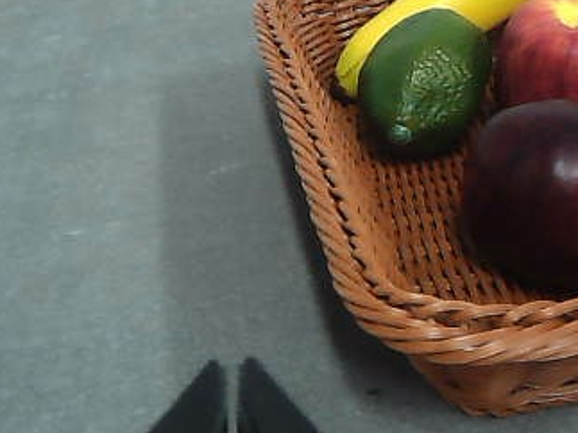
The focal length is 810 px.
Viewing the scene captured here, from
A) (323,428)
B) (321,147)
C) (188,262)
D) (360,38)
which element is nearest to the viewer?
(323,428)

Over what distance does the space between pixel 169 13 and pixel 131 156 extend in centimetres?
21.3

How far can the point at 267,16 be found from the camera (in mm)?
406

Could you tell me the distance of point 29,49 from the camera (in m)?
0.56

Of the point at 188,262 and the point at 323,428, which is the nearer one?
the point at 323,428

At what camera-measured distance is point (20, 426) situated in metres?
0.27

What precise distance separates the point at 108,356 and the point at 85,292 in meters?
0.04

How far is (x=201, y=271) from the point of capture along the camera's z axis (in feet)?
1.11

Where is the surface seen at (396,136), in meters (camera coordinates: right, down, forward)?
(0.046, -0.034, 0.353)

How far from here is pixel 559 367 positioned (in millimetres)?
236

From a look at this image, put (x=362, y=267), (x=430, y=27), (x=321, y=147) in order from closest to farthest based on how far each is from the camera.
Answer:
(x=362, y=267), (x=321, y=147), (x=430, y=27)

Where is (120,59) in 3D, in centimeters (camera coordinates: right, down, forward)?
(-11.2, -10.5, 53.2)

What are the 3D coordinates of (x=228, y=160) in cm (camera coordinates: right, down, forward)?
(-3.1, -2.9, 41.1)

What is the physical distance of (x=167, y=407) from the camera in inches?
10.95

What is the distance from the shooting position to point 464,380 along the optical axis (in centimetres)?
24.2

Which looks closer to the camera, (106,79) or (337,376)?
(337,376)

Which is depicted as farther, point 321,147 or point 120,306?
point 120,306

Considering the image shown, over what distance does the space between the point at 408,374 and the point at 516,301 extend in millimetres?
48

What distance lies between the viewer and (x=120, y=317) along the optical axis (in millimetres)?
318

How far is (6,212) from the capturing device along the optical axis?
38.5 cm

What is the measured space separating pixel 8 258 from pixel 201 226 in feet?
0.28

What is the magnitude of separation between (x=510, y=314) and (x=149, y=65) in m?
0.36

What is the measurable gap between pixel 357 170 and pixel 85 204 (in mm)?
132
